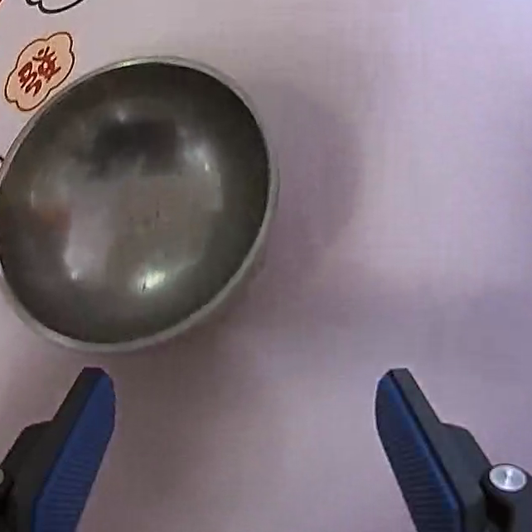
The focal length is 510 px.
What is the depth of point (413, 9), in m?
0.233
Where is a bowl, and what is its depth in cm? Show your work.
Position in the image: (133, 204)
Edges: (36, 323), (228, 86)
Span in the image = √((228 − 36)² + (323 − 86)²) = 305 px
True span ≈ 10.7 cm
Depth = focal length × true span / span in the image = 510 × 10.7 / 305 = 17.9 cm
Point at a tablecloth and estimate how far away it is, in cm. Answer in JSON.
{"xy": [451, 71], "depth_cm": 21.9}
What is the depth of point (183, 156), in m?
0.187
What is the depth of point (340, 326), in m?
0.196
